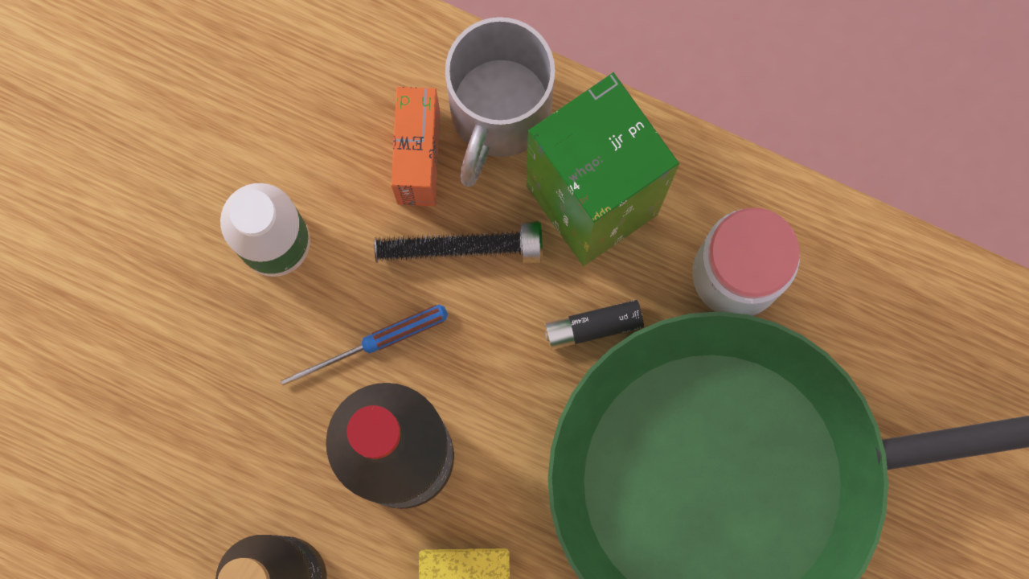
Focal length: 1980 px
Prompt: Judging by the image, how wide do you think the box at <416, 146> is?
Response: Approx. 0.03 m

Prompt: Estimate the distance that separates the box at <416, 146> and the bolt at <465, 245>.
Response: Approx. 0.09 m

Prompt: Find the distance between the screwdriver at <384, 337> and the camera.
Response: Approx. 1.44 m

